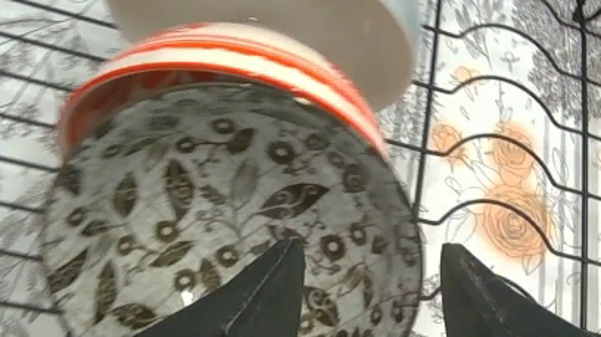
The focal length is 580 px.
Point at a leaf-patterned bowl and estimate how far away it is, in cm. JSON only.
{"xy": [209, 217], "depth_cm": 21.8}
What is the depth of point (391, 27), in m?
0.194
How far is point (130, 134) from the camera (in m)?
0.175
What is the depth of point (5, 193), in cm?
23.8
